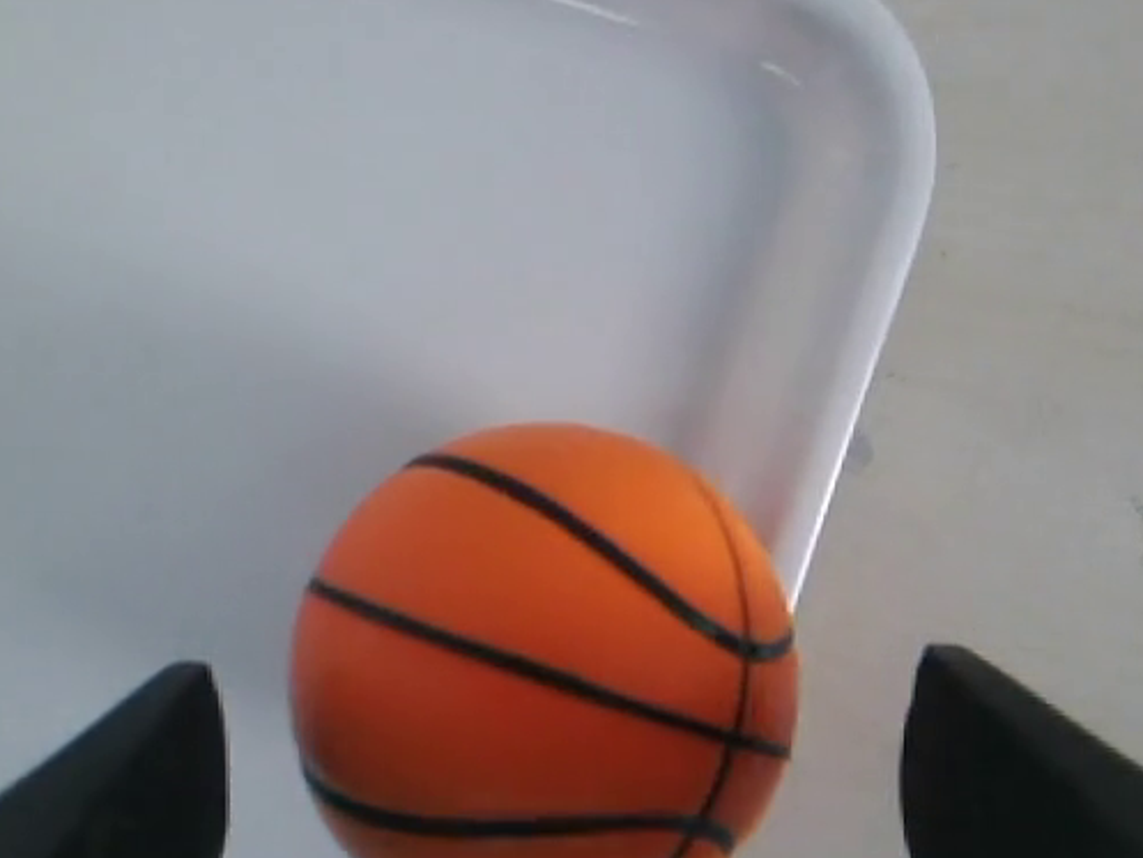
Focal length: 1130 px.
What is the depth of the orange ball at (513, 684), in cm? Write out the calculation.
Actual span ≈ 5.3 cm
Endpoints: (293, 684), (794, 684)
Span in the image = 794 − 293 = 501 px
Distance = focal length × actual span ÷ span in the image = 1130 × 5.3 ÷ 501 = 12.0 cm
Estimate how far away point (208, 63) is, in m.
0.176
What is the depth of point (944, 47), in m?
0.164
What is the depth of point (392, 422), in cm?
17.0
